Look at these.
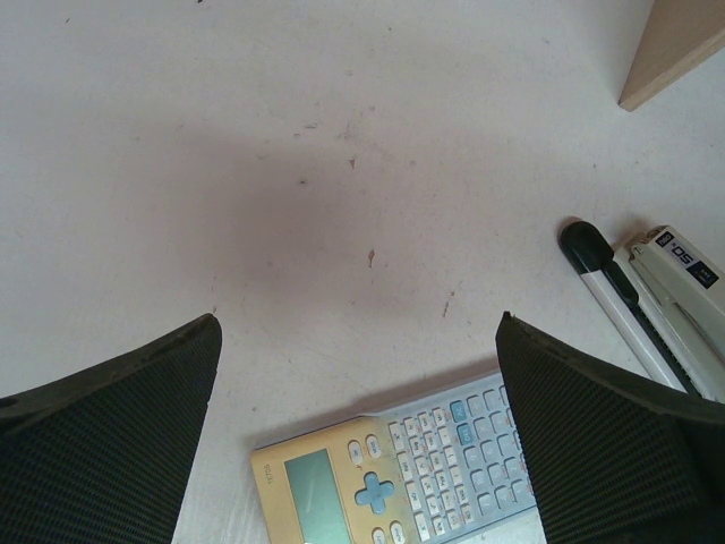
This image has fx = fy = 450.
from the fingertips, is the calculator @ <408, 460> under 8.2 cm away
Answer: No.
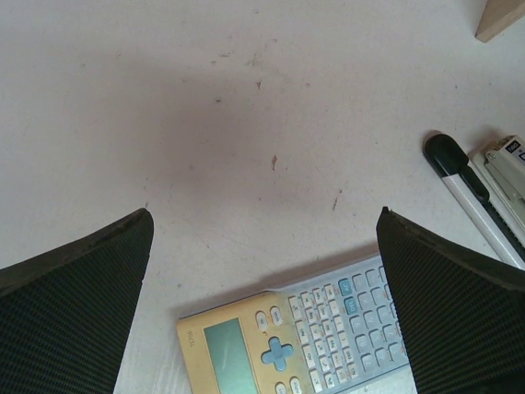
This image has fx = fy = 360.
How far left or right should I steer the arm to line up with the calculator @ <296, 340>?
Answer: Something like 2.0 cm right.
